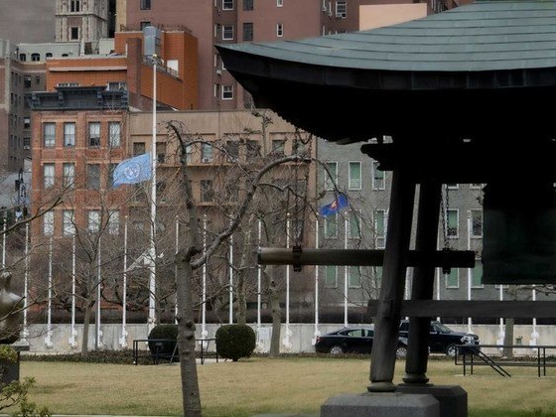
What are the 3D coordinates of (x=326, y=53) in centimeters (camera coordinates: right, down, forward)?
(53, -171, 1672)

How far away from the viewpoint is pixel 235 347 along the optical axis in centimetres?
5298

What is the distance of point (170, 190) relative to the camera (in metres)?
69.0

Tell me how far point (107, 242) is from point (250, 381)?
28.4 metres

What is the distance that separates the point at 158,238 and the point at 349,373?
22671 mm

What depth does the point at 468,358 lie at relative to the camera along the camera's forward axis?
5304cm

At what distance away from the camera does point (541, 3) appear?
58.7ft

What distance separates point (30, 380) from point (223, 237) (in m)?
4.68

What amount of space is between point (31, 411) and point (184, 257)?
176 inches

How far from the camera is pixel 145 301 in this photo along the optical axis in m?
78.2

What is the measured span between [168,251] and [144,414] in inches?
1403

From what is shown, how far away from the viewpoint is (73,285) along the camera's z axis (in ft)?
213

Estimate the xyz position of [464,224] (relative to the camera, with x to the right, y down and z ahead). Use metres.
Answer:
(9.73, 0.86, 79.42)

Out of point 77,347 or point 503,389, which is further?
point 77,347

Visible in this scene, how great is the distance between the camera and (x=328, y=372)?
43.1 meters

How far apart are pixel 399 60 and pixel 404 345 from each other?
42.6m

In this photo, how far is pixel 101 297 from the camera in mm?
70990

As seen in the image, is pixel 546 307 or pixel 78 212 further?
pixel 78 212

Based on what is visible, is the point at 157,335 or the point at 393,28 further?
the point at 157,335

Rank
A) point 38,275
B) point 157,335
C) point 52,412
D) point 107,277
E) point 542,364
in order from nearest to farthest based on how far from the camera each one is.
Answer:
1. point 52,412
2. point 542,364
3. point 157,335
4. point 107,277
5. point 38,275

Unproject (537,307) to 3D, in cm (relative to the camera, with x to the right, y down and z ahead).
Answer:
(294, 112, 1724)

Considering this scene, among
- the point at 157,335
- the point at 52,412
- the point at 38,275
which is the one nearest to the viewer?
the point at 52,412

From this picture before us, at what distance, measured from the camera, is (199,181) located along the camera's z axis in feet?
258
